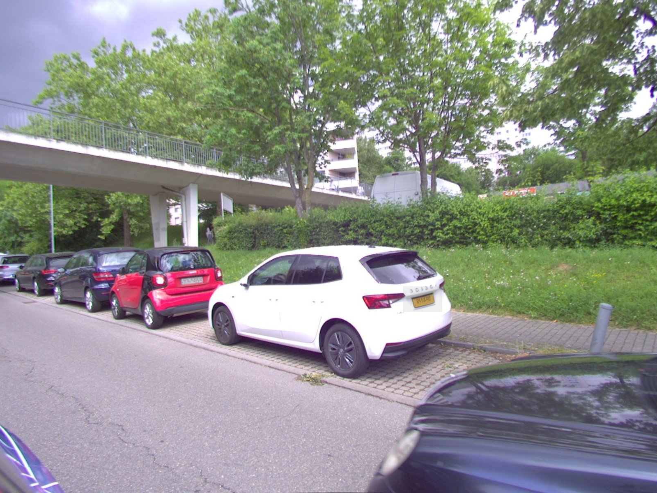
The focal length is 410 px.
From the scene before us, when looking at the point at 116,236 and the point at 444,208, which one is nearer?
the point at 444,208

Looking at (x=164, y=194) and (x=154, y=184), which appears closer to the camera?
(x=154, y=184)

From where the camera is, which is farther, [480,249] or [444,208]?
[444,208]

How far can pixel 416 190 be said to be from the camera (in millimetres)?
13662

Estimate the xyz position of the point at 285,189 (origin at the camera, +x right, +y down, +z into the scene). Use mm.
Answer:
(-2889, -3738, 27644)

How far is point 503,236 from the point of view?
34.4 feet

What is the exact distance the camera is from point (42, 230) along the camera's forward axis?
114ft

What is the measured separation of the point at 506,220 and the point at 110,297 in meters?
9.77

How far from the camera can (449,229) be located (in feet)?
37.3

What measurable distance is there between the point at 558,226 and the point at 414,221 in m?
3.82

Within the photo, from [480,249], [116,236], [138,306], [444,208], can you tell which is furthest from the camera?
[116,236]

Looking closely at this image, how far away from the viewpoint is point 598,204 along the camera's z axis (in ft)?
30.3

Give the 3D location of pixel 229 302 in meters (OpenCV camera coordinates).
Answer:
(-1.48, 0.81, 6.20)

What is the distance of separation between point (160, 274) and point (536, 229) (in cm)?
876

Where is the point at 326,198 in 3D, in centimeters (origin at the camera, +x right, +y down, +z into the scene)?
(-13, -361, 3182)

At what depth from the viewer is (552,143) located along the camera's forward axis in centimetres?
1097

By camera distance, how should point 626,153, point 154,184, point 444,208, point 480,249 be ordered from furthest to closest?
point 154,184, point 444,208, point 480,249, point 626,153

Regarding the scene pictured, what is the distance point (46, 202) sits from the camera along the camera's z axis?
31.5 metres

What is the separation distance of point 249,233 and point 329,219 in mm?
3991

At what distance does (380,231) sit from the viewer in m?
12.7

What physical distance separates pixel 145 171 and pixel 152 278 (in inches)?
552

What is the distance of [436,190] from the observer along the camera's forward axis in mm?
12547

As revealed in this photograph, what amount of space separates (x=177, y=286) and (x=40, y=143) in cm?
1233
